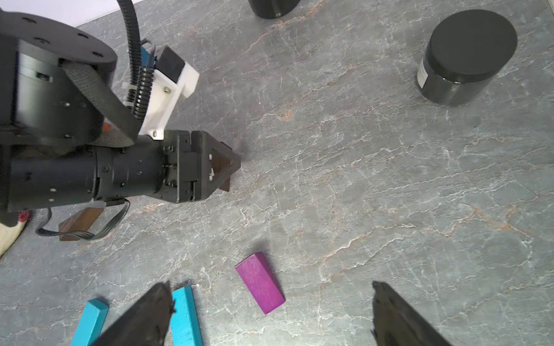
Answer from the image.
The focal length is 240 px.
camera to the purple wedge at pixel (x=260, y=282) distance pls
Use m. No need to be exact. Answer in JSON. Answer: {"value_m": 0.28}
is the table at pixel (x=405, y=214) closer than 0.42 m to the camera
Answer in JSON. Answer: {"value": true}
From this vantage point, how far off is the spot at pixel (x=51, y=64) in m? No need to be exact. Answer in JSON. Answer: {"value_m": 0.12}
